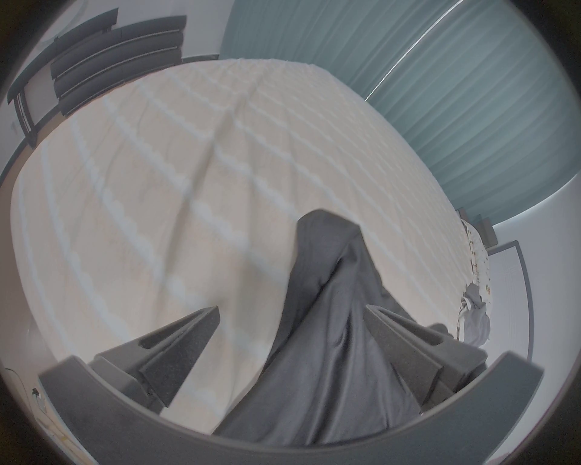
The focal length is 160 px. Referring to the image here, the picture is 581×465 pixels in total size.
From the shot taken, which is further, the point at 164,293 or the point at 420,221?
the point at 420,221

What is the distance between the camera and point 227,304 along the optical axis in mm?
133

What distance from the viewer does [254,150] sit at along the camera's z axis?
210 millimetres

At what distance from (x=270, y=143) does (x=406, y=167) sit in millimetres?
585

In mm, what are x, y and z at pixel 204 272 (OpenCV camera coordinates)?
(-79, 38, 134)

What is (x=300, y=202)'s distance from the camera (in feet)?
0.690

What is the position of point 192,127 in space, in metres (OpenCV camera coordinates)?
(-0.141, -0.152, 0.178)

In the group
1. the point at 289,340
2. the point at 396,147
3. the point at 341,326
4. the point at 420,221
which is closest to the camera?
the point at 289,340

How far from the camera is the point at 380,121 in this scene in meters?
0.652

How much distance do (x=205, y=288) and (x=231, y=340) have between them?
54mm

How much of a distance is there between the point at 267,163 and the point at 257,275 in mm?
151

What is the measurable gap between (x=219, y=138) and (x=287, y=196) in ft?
0.424

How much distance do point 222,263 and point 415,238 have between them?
42.3 centimetres

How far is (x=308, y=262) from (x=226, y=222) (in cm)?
9.8

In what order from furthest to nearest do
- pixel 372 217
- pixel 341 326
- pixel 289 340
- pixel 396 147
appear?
pixel 396 147
pixel 372 217
pixel 341 326
pixel 289 340

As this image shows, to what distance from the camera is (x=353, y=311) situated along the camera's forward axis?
0.584 feet

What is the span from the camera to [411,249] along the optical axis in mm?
300

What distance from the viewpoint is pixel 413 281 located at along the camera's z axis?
268 mm

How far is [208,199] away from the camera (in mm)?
158

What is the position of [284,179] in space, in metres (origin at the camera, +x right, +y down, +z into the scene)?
(-0.007, -0.074, 0.213)

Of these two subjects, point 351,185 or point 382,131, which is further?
point 382,131

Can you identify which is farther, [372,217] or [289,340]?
[372,217]

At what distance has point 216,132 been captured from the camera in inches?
7.50
